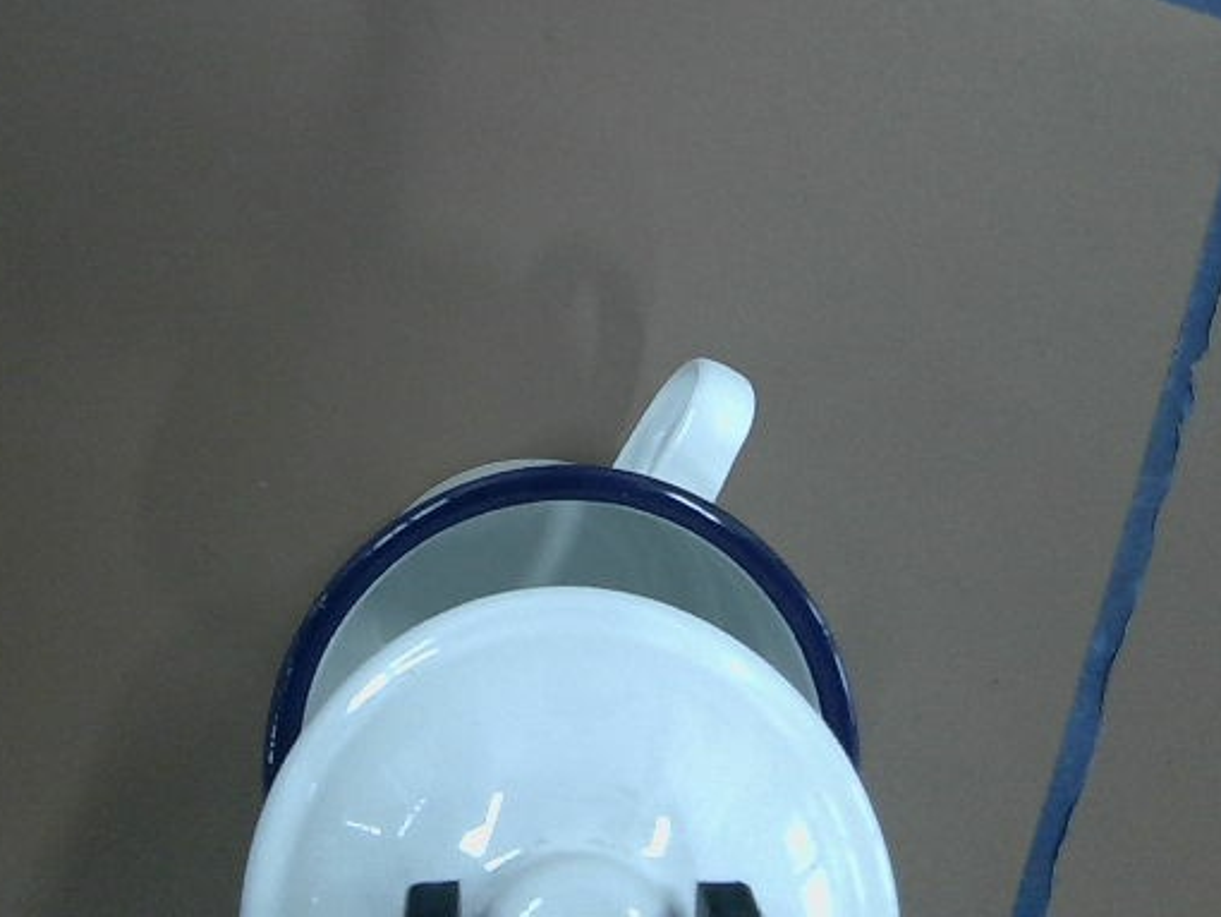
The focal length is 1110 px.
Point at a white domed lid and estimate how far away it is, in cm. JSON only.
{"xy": [549, 750], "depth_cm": 16.7}
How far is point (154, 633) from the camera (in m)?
0.298
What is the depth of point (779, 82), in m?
0.308
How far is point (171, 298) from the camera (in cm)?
30.0
